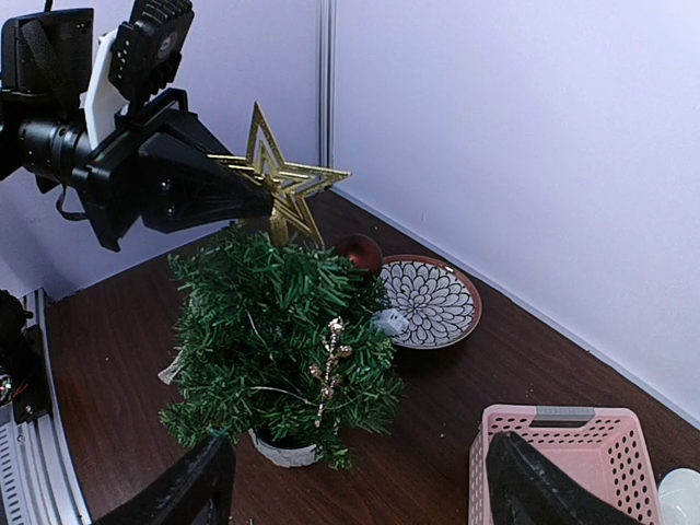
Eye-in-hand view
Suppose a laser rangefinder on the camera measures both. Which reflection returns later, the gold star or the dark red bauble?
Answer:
The dark red bauble
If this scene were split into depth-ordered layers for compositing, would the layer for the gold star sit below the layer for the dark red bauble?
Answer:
No
